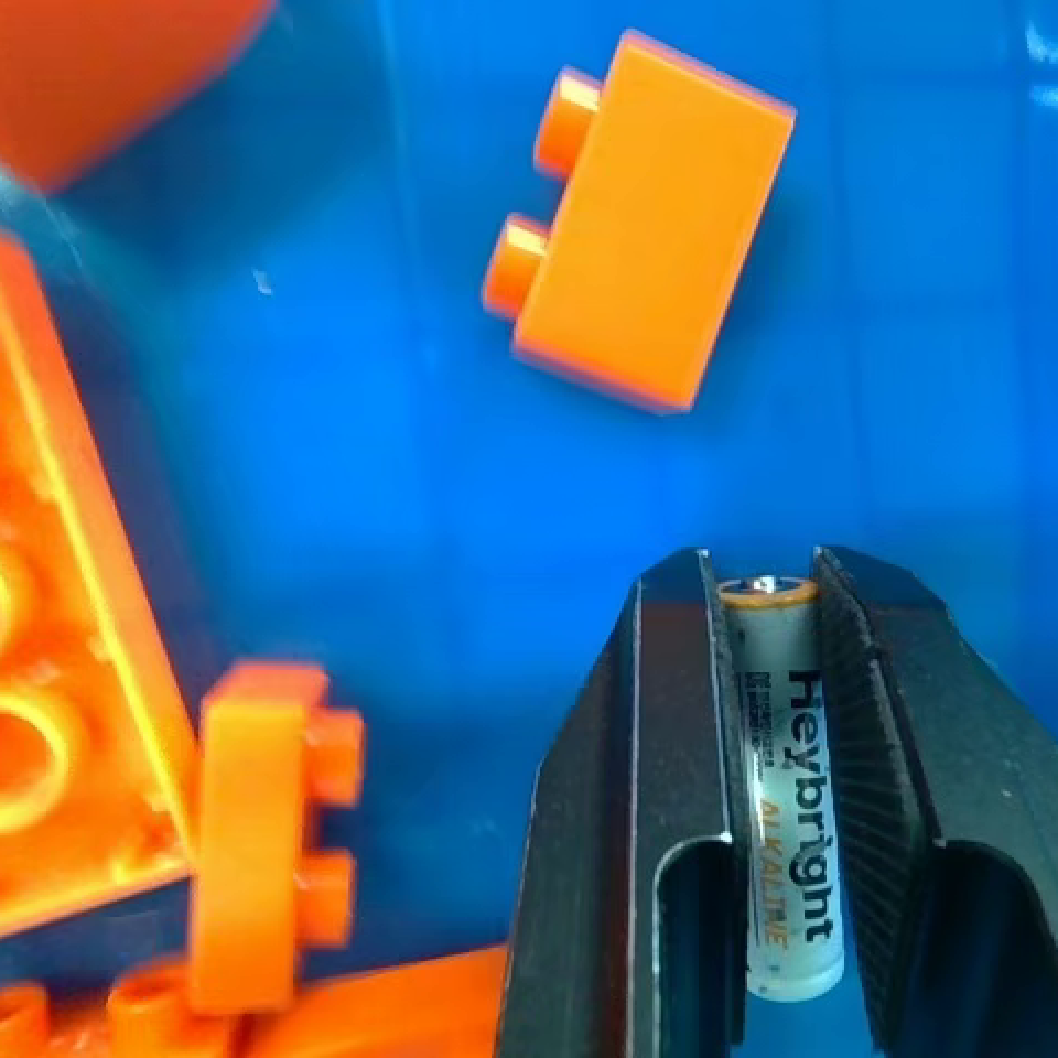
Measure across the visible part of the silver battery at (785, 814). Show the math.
Actual size ≈ 4.9 cm
Endpoints: (768, 575), (799, 1002)
Size in the image = √((799 - 768)² + (1002 - 575)²) = 428 px
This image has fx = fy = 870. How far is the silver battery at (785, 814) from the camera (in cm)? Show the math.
Distance = focal length × actual size / size in the image = 870 × 4.9 / 428 = 10.0 cm
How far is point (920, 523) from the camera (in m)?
0.12
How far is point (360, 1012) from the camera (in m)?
0.10
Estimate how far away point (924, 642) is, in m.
0.07
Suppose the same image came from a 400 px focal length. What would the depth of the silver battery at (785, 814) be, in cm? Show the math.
Distance = focal length × actual size / size in the image = 400 × 4.9 / 428 = 4.6 cm
